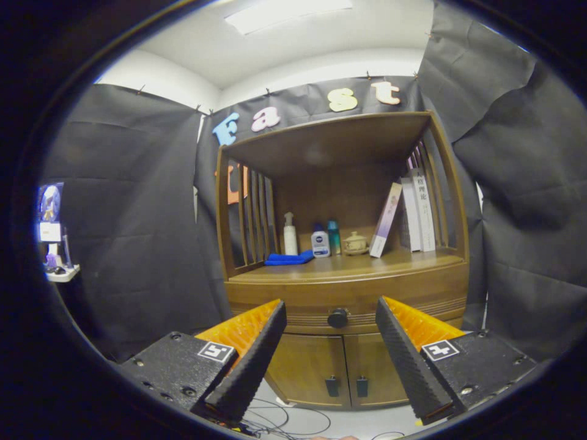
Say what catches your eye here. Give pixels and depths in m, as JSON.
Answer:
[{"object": "white bottle", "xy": [290, 234], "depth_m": 0.717}, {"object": "blue cloth", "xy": [288, 259], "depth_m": 0.609}, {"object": "little lidded pot", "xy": [355, 243], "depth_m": 0.604}, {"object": "cabinet", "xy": [346, 287], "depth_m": 0.339}, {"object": "drawer", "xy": [302, 299], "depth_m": 0.366}]

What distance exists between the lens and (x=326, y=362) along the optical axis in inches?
13.15

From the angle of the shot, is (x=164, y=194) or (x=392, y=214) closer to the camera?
(x=392, y=214)

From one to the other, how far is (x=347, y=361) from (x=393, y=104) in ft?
4.955

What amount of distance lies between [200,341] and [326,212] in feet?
2.245

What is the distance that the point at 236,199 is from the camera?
1.192 m

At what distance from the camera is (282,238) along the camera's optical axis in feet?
2.545

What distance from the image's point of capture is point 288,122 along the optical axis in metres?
1.234

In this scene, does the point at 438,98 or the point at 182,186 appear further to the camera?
the point at 182,186

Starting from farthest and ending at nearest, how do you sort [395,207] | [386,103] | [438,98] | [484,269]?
[386,103] > [438,98] > [484,269] > [395,207]

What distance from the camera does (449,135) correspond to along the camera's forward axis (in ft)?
2.469

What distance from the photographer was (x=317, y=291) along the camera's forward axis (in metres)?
0.357

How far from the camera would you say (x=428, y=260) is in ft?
1.144

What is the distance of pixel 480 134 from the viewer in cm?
49.9

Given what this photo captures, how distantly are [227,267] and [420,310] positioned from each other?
1.466 ft

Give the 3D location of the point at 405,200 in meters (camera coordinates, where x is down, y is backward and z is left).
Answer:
(-0.064, -0.483, -0.309)

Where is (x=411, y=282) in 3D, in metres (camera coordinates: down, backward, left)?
(0.134, -0.295, -0.211)

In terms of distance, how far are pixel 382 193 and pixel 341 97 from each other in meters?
1.017
